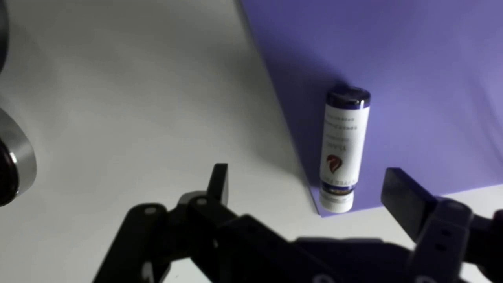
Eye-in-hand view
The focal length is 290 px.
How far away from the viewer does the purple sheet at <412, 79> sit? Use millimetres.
About 164 mm from the camera.

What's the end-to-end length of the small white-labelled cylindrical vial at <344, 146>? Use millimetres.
It's 81 mm long.

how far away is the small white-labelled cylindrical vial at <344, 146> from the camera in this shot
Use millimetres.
It's roughly 164 mm from the lens.

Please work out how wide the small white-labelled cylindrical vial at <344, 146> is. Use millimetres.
Close to 23 mm.

